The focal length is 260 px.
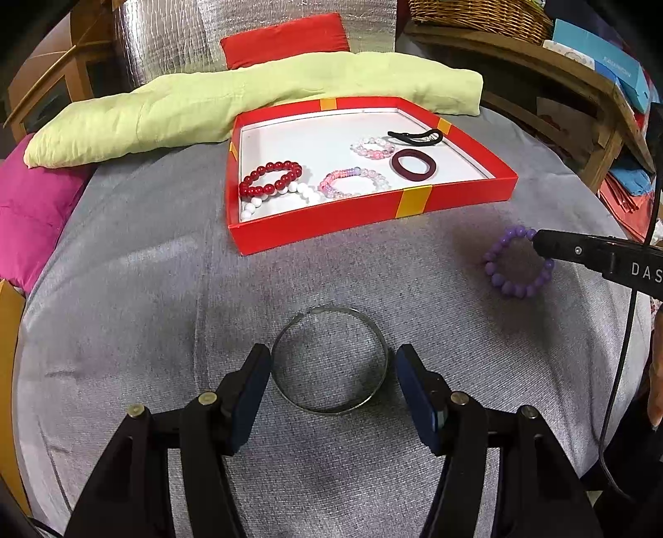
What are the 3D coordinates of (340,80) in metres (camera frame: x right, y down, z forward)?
(0.017, -0.351, 0.334)

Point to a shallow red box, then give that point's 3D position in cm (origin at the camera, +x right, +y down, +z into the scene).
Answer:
(373, 219), at (3.2, -4.9, 18.6)

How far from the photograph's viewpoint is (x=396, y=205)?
0.179 m

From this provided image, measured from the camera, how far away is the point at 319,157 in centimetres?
24.6

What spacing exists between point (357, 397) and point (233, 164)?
9.16 inches

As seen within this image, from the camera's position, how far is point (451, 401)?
0.070 m

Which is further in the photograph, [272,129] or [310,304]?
[272,129]

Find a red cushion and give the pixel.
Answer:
(286, 39)

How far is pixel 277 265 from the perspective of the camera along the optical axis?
17.1 centimetres

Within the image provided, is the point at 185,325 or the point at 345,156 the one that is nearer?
the point at 185,325

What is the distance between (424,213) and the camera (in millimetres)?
195

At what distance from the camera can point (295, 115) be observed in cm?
32.4

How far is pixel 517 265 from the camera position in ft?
0.532

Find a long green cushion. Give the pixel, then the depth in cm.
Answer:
(206, 103), 25.7 cm

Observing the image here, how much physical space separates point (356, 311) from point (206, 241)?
135 mm

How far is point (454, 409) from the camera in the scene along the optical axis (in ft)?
0.218

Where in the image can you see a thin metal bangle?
[331,412]

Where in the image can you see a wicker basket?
(476, 15)

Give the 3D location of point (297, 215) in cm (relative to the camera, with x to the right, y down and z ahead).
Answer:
(-2.2, -4.5, 16.3)

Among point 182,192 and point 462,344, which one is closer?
point 462,344

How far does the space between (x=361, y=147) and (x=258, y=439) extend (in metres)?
0.283

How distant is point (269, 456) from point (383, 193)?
0.574ft
